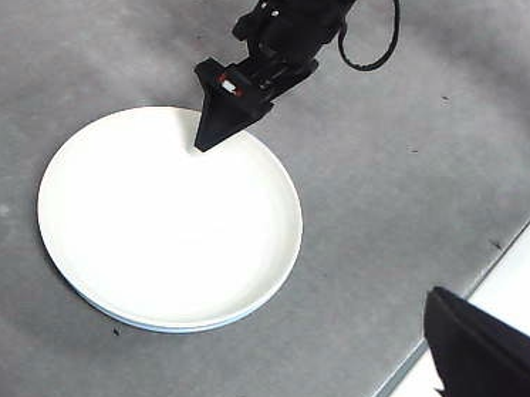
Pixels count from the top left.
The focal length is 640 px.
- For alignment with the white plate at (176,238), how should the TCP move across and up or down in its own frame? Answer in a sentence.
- The alignment correction needed for the white plate at (176,238) in the tool frame is 1.1 centimeters left and 16.7 centimeters down.
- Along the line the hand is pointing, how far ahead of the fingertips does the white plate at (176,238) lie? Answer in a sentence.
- For the fingertips to be even with the white plate at (176,238), the arm must advance 34.4 centimeters.
